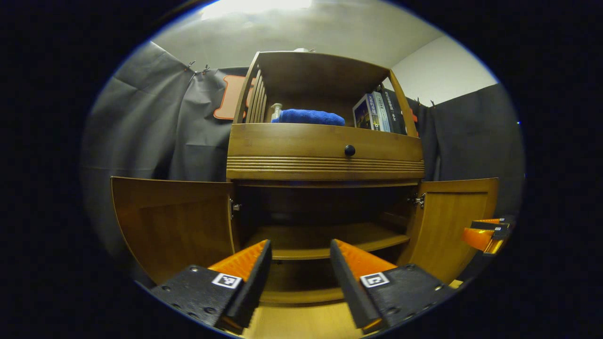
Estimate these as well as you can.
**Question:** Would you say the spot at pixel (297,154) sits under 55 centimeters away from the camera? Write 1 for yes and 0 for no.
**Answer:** 1

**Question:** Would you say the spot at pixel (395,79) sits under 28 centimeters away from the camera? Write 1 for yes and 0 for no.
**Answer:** 0

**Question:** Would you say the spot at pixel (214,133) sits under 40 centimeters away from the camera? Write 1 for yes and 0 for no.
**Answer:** 0

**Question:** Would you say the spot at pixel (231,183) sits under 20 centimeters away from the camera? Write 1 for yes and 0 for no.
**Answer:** 0

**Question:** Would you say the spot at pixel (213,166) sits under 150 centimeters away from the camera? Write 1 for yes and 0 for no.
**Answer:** 1

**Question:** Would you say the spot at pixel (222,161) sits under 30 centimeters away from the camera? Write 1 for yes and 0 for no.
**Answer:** 0

